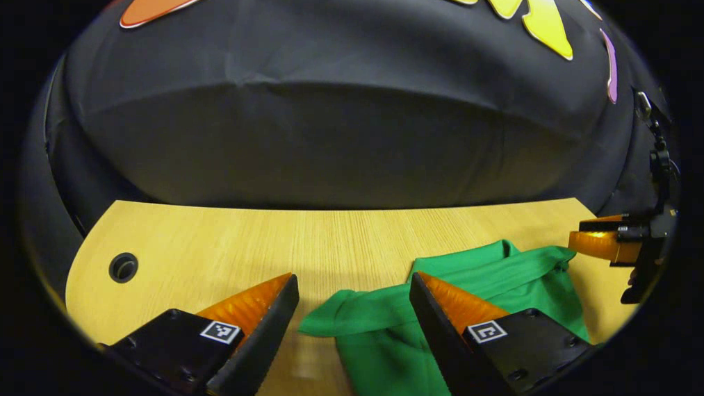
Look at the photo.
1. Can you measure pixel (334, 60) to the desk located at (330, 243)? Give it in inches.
~8 in.
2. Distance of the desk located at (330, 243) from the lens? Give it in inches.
~9 in.
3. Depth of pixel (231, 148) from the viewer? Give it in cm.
~20 cm.
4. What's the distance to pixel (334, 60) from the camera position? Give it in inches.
~6 in.
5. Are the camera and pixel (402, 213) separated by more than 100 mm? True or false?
True.
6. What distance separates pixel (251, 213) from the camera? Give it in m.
~0.24 m.
